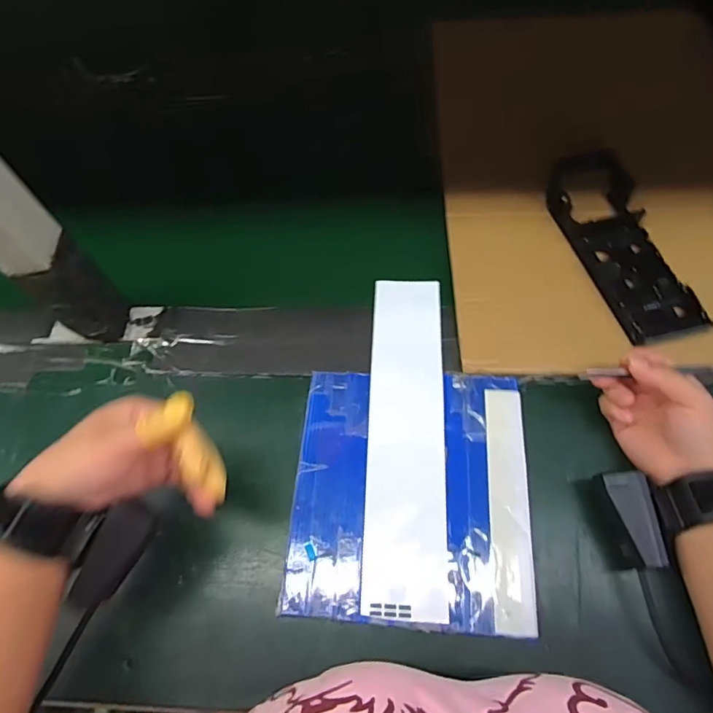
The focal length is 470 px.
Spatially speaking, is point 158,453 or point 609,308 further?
point 609,308

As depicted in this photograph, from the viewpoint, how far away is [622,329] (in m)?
0.450

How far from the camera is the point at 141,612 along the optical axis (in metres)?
0.378

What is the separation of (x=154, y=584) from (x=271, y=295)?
0.300 meters

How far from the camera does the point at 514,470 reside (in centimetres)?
40.0

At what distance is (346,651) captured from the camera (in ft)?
1.141

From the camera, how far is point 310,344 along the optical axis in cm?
48.4

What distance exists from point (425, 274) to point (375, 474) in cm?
22.6

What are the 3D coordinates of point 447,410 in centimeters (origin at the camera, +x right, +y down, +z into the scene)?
(8.1, 4.9, 42.4)

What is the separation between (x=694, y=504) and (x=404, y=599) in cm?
21.9

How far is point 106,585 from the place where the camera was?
31.8cm

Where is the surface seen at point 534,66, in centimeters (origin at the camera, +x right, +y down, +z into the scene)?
(21.5, -35.0, 57.2)

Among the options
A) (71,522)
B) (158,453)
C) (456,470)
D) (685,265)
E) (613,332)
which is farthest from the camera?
(685,265)

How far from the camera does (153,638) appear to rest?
36.6 centimetres

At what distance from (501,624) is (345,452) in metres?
0.175

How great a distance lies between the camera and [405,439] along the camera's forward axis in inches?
16.30

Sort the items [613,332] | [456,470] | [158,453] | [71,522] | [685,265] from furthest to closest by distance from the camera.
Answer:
[685,265]
[613,332]
[456,470]
[158,453]
[71,522]

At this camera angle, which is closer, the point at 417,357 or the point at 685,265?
the point at 417,357

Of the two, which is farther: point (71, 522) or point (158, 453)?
point (158, 453)

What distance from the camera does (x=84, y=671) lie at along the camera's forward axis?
13.95 inches

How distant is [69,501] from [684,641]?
43.3cm

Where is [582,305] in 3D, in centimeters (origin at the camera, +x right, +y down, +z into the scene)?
(23.0, -5.2, 48.3)

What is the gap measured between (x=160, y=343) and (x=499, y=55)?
0.534 meters
